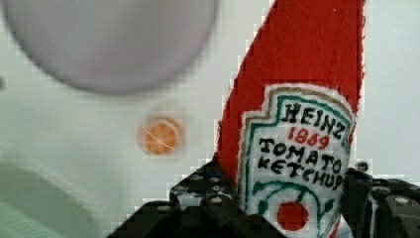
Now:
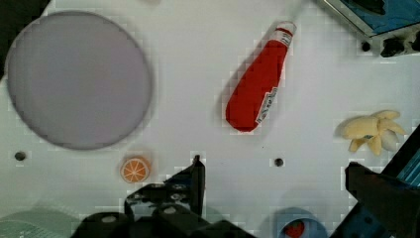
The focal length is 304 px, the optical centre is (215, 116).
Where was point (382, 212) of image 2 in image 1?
on the gripper
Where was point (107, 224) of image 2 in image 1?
on the gripper
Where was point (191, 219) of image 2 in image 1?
on the gripper
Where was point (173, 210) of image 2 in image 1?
on the gripper
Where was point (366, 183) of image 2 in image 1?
on the gripper
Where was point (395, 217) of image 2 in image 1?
on the gripper
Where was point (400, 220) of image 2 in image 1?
on the gripper
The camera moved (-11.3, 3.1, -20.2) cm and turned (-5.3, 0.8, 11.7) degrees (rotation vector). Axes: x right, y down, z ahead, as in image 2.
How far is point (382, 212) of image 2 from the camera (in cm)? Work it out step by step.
Same point in image 1: it moves with the camera, so can't triangulate
Depth ≈ 13.6 cm
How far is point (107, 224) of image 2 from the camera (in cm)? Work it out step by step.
Same point in image 1: it moves with the camera, so can't triangulate
Depth ≈ 9.3 cm
